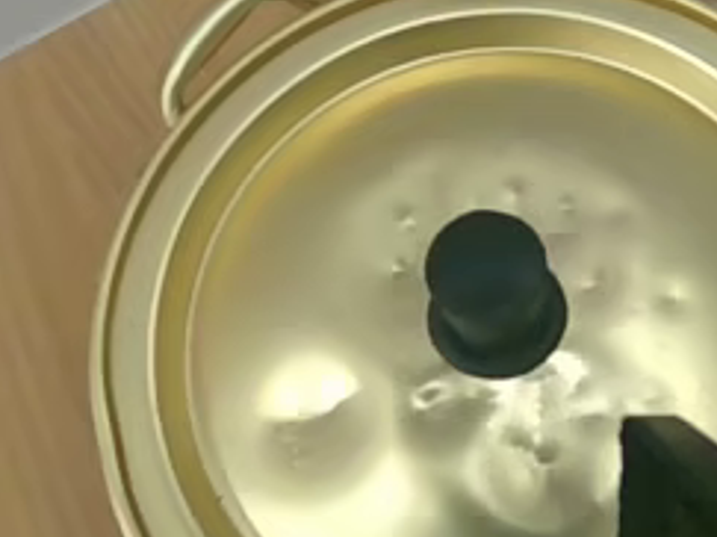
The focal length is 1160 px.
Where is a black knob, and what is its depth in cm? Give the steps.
Position in the image: (500, 311)
Edge pixels: (429, 293), (562, 293)
Span in pixels = 562 - 429 = 133 px
True span ≈ 2.5 cm
Depth = focal length × true span / span in pixels = 1160 × 2.5 / 133 = 21.8 cm
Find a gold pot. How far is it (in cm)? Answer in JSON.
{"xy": [376, 399], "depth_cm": 23.4}
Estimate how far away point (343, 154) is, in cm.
26.0
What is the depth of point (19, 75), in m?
0.389
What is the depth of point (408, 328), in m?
0.238
